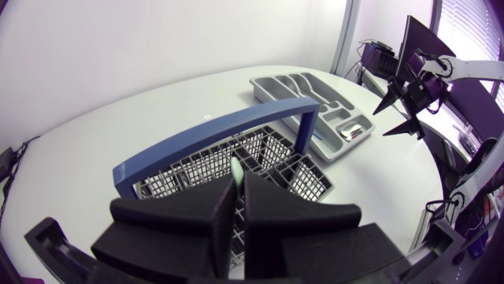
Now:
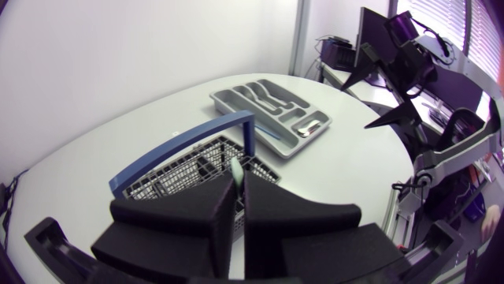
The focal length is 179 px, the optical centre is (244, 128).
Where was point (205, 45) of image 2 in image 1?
[248, 28]
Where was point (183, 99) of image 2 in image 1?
[220, 81]
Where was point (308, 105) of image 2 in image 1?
[352, 107]
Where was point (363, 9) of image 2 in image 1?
[409, 18]
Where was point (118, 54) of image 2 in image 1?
[154, 25]
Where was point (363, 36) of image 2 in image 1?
[406, 46]
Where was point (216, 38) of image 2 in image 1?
[261, 23]
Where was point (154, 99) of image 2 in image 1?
[188, 77]
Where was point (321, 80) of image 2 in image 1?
[360, 84]
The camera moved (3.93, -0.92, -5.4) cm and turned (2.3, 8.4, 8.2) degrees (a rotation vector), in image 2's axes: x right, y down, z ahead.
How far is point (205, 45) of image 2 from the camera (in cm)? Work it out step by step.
Match in image 1: (248, 28)
Lens distortion: too large to triangulate
Estimated depth: about 75.1 cm
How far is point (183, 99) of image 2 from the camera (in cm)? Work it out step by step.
Match in image 1: (220, 81)
Lens distortion: small
Without the rotation = (220, 81) rotated by (-2.3, -8.4, -8.2) degrees = (187, 93)
Shift in y = 93 - 99 = -6 px, too small to triangulate
Estimated depth: about 70.2 cm
